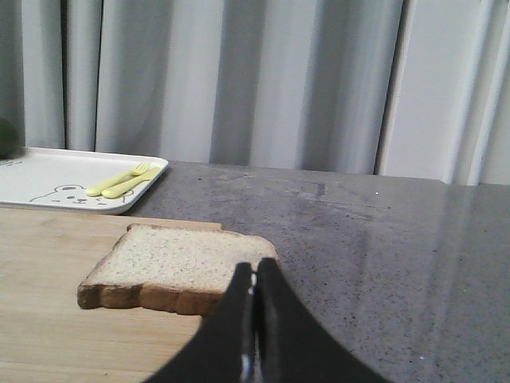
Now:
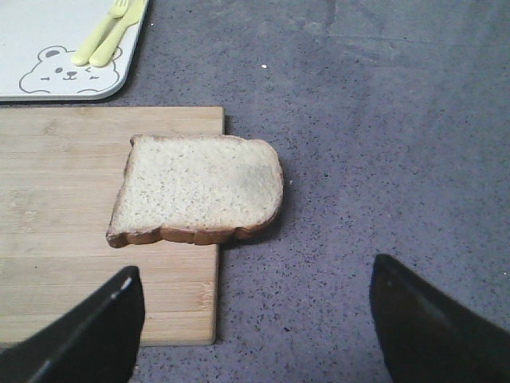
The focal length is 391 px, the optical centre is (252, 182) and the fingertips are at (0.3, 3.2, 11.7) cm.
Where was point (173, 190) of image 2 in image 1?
[162, 260]
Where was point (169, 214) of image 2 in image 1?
[154, 276]
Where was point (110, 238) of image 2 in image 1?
[82, 289]
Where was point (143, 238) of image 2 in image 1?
[119, 296]
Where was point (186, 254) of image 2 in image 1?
[164, 321]
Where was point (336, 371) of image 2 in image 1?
out of view
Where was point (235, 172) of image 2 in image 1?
[230, 254]
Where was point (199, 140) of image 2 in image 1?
[197, 231]
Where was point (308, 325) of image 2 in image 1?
out of view
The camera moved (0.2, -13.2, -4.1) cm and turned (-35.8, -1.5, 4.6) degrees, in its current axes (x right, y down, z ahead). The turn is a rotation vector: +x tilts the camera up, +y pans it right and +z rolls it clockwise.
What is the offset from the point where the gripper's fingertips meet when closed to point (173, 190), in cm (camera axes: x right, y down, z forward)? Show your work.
Match in image 1: (162, 260)
Lens distortion: small
With the camera's turn undone = (162, 260) rotated by (35.8, 1.5, -4.6) degrees = (163, 12)
Disparity in y = 12 - 190 = -178 px
Pixels from centre = 12 - 182 = -170 px
Depth = (focal length * move down - pixels from centre * move ahead) / disparity = (391 * (-13.2) - (-170) * (-4.1)) / (-178) = (-5161.2 - 697) / (-178) = -5858.2 / (-178) = 32.9 cm
Right of the camera = (x - centre x) * depth / focal length = (173 - 252) * 32.9 / 391 = -6.6 cm
Down from the camera = (y - centre y) * depth / focal length = (190 - 182) * 32.9 / 391 = 0.7 cm
Offset = (right, down, depth) - fingertips = (-6.6, 0.7, 32.9) - (0.3, 3.2, 11.7) = (-6.9, -2.5, 21.2) cm
Between the fingers? no
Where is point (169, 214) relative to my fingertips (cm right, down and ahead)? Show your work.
Match in image 1: (154, 276)
Lens distortion: small
With the camera's turn undone = (154, 276) rotated by (35.8, 1.5, -4.6) degrees = (159, 30)
Disparity in y = 30 - 214 = -184 px
Pixels from centre = 30 - 182 = -152 px
Depth = (focal length * move down - pixels from centre * move ahead) / disparity = (391 * (-13.2) - (-152) * (-4.1)) / (-184) = (-5161.2 - 623.2) / (-184) = -5784.4 / (-184) = 31.4 cm
Right of the camera = (x - centre x) * depth / focal length = (169 - 252) * 31.4 / 391 = -6.7 cm
Down from the camera = (y - centre y) * depth / focal length = (214 - 182) * 31.4 / 391 = 2.6 cm
Offset = (right, down, depth) - fingertips = (-6.7, 2.6, 31.4) - (0.3, 3.2, 11.7) = (-7.0, -0.6, 19.7) cm
Between the fingers? no
